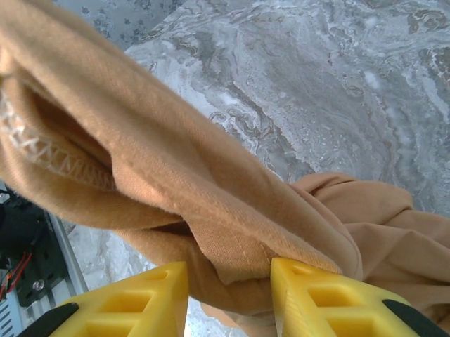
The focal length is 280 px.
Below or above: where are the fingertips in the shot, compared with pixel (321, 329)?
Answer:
above
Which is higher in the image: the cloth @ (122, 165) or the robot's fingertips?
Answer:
the cloth @ (122, 165)
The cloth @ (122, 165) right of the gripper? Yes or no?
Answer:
no
